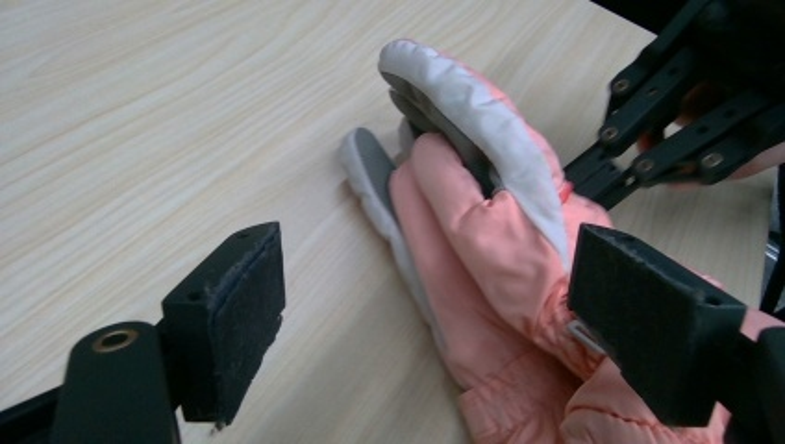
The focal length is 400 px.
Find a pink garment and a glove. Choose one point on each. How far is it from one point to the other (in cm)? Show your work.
Pink garment: at (548, 393), depth ≈ 16.5 cm
Glove: at (478, 215), depth ≈ 16.9 cm
Difference across the image ≈ 7.9 cm
Depth difference = 16.9 - 16.5 = 0.4 cm
Total distance = √(difference across the image² + depth difference²) = √(7.9² + 0.4²) = 7.9 cm
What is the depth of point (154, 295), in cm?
17.8
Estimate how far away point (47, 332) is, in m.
0.163
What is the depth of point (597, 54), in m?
0.356
